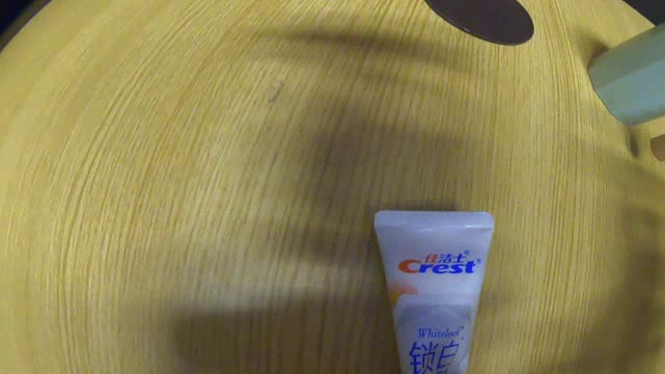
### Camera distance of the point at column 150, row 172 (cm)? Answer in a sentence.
Relative to the camera, the point at column 150, row 172 sits at a depth of 14.8 centimetres.

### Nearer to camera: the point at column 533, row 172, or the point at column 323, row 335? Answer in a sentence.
In the depth comparison of the point at column 533, row 172 and the point at column 323, row 335, the closer one is the point at column 323, row 335.

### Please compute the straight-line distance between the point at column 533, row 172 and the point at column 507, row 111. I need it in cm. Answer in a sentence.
The vector from the point at column 533, row 172 to the point at column 507, row 111 has a length of 5.1 centimetres.

